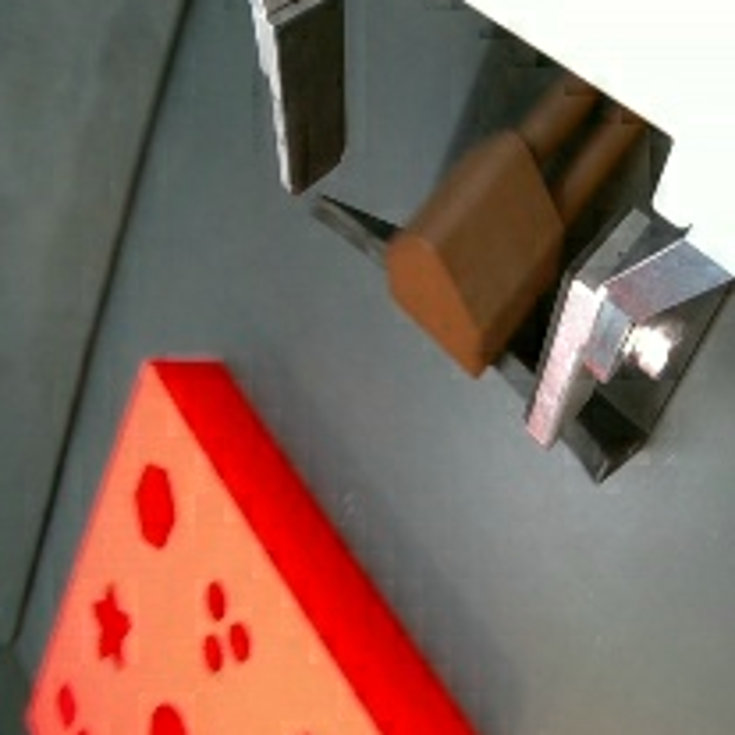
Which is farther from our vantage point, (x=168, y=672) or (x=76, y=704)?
(x=76, y=704)

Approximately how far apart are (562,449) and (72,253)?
34.0cm

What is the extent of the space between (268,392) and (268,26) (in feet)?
0.696

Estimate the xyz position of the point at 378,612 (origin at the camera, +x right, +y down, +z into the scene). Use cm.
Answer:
(0.5, 8.8, 26.5)

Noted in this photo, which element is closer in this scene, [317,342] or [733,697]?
[733,697]

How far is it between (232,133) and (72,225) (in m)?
0.134

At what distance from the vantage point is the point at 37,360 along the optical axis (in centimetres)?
41.1

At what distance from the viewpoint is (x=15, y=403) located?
419 millimetres

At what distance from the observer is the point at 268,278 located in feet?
1.044

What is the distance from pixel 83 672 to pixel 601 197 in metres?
0.346

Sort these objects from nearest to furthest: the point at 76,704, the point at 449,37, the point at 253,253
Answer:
the point at 449,37 → the point at 253,253 → the point at 76,704

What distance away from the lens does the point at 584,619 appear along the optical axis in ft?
0.719

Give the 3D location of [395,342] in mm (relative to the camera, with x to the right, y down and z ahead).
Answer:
(14, -9, 270)

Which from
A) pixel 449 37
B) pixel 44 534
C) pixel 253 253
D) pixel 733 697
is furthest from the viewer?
pixel 44 534

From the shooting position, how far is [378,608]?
0.266 m

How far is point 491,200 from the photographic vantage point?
0.160 meters

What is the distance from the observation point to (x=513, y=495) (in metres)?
0.236

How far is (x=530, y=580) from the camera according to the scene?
232mm

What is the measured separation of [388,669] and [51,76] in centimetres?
33.4

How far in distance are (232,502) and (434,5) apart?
19.8cm

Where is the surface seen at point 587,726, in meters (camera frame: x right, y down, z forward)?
(0.089, 0.109, 0.218)

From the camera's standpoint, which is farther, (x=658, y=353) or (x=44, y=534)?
(x=44, y=534)

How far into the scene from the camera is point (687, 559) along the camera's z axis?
0.198m
